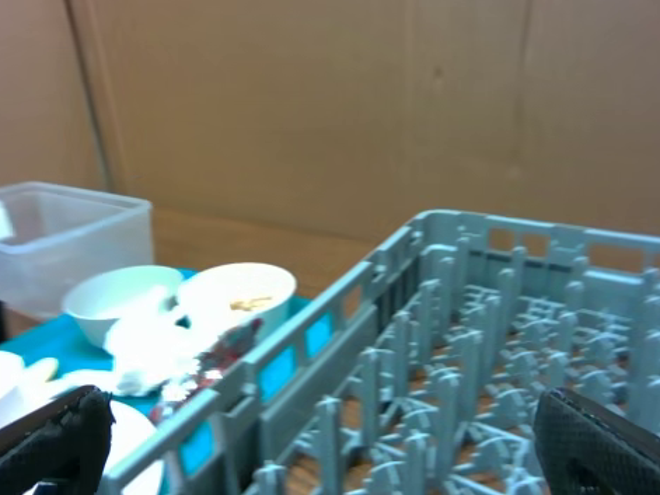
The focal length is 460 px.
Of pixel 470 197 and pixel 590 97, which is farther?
pixel 470 197

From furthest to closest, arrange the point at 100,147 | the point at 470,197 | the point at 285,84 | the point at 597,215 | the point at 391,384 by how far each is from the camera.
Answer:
the point at 100,147 → the point at 285,84 → the point at 470,197 → the point at 597,215 → the point at 391,384

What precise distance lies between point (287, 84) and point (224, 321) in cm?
42.0

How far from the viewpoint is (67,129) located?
3.266ft

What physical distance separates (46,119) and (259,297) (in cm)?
75.6

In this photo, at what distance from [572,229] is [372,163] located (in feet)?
0.990

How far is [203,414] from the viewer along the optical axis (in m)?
0.244

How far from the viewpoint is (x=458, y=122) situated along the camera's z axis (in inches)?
23.22

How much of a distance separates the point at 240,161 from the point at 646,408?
0.669 metres

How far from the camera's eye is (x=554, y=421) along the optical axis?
0.293 feet

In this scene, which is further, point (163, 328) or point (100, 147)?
point (100, 147)

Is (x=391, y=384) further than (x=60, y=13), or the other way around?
(x=60, y=13)

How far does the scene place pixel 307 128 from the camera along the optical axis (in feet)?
2.322

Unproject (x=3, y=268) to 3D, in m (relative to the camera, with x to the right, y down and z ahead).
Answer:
(-0.372, 0.024, 0.508)

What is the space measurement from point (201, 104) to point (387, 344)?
0.582 meters

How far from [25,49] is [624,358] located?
1116mm

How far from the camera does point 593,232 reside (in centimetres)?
44.2

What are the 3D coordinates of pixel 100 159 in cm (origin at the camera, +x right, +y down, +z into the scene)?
(-54.7, -21.0, 106.7)

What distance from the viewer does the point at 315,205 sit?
2.458ft

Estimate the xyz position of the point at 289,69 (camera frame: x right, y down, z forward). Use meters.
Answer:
(-0.062, -0.272, 0.689)

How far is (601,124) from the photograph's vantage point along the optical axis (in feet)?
1.681

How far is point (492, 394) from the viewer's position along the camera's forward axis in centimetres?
36.8

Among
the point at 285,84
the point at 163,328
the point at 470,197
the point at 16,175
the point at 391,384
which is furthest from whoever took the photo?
the point at 16,175
